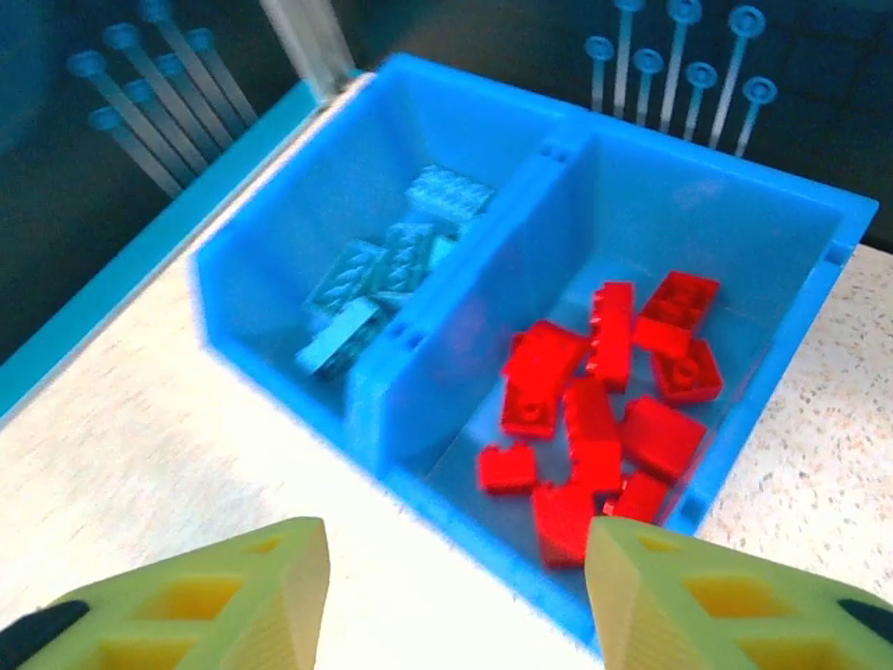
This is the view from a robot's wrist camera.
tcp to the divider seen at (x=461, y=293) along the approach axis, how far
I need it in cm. 18.9 cm.
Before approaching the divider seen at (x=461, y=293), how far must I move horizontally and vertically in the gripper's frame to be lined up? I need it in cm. Right by 0.4 cm, down by 2.9 cm.
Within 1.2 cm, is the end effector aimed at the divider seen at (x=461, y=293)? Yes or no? No.
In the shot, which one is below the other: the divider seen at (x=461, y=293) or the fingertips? The fingertips.
